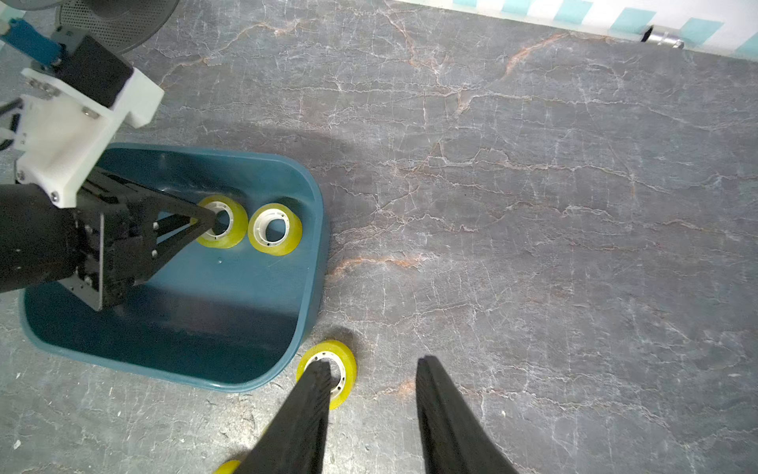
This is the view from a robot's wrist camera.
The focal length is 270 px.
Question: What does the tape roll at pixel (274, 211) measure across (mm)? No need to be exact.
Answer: 51 millimeters

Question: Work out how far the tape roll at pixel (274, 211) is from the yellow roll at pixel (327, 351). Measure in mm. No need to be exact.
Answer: 130 millimeters

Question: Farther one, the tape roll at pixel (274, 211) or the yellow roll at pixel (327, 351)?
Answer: the tape roll

